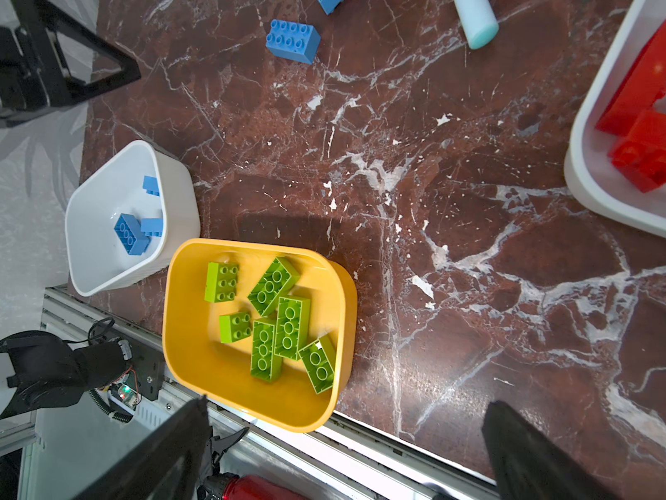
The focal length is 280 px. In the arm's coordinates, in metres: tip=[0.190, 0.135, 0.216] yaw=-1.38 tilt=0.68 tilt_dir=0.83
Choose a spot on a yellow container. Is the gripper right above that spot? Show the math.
Yellow container: at (194, 347)
Where the gripper would land: (429, 317)
Error right in the image ≈ -0.297 m
Error up in the image ≈ -0.051 m
Image right, in the arm's axes = (cos(yaw), sin(yaw)) = (cos(-1.38), sin(-1.38)) = (0.190, -0.982)
Image up, in the arm's axes = (-sin(yaw), cos(yaw)) = (0.982, 0.190)
Move = error right × image right + error up × image up = -0.297 × (0.190, -0.982) + (-0.051) × (0.982, 0.190) = (-0.107, 0.282) m
Target = tip + move = (0.190, 0.135) + (-0.107, 0.282) = (0.083, 0.417) m
Length of the move = √((-0.107)² + 0.282²) = 0.302 m
Lined up (within 0.02 m)? 0.302 ≥ 0.02, so no
